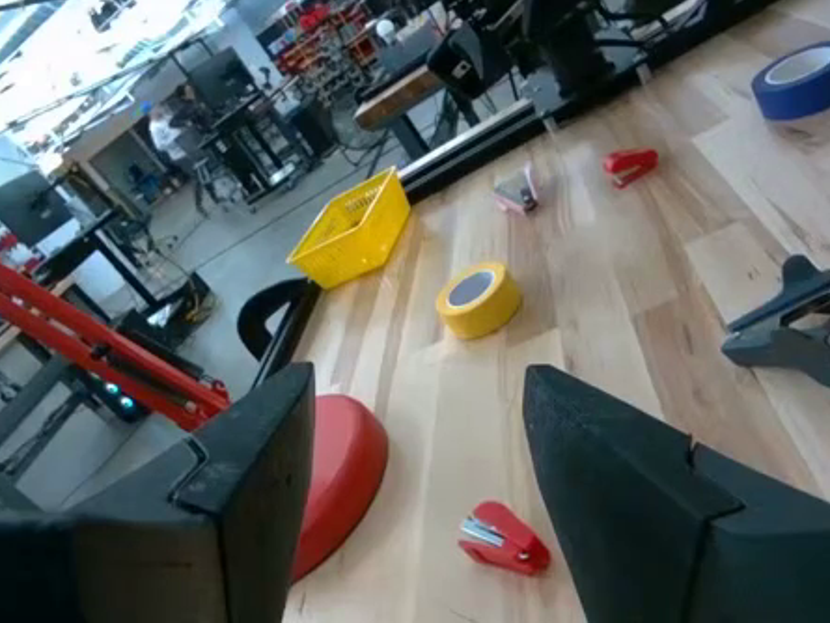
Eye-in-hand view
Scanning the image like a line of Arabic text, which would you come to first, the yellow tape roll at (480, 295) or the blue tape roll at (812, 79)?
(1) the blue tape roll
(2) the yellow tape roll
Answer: (1) the blue tape roll
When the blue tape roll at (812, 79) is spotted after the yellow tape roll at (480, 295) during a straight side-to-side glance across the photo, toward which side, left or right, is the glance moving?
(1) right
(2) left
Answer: (1) right
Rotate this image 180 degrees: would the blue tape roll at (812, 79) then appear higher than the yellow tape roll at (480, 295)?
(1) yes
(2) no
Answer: (2) no
